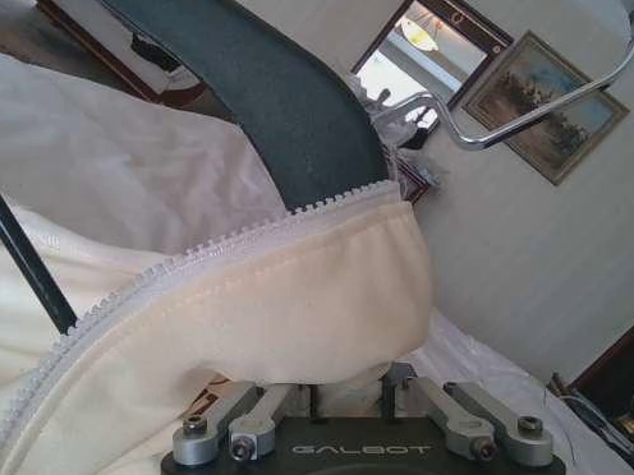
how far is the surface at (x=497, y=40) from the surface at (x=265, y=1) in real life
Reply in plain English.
It comes to 1.65m.
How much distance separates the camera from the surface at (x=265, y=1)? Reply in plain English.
Its depth is about 3.67m.
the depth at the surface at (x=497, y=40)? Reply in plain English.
It's about 3.25m away.
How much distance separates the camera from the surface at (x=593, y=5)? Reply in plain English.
3.16m, roughly.
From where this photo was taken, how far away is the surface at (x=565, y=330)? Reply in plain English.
Around 3.33m.
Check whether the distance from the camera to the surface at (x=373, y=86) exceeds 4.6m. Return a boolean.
false
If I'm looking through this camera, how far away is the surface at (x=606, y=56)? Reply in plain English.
Roughly 3.16m from the viewpoint.
